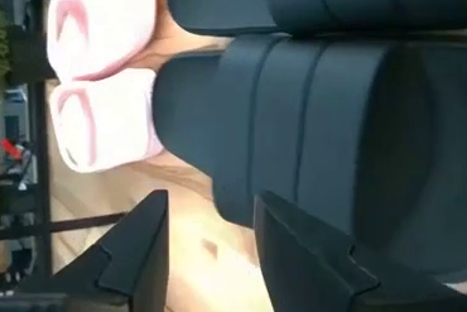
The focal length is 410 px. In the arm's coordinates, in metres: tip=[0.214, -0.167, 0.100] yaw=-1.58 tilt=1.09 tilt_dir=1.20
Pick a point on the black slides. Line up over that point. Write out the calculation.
Black slides: at (374, 139)
Where the gripper would land: (425, 180)
Gap right in the picture: about -0.005 m
Gap up in the picture: about 0.015 m
Picture right, in the arm's axes = (cos(yaw), sin(yaw)) = (cos(-1.58), sin(-1.58)) = (-0.009, -1.000)
Picture up, in the arm's axes = (-sin(yaw), cos(yaw)) = (1.000, -0.009)
Move = gap right * picture right + gap up * picture up = -0.005 * (-0.009, -1.000) + 0.015 * (1.000, -0.009) = (0.015, 0.005) m
Target = tip + move = (0.214, -0.167) + (0.015, 0.005) = (0.229, -0.162) m
Length of the move = sqrt(0.015^2 + 0.005^2) = 0.016 m
Lined up to begin with (within 0.02 m)? 0.016 < 0.02, so yes
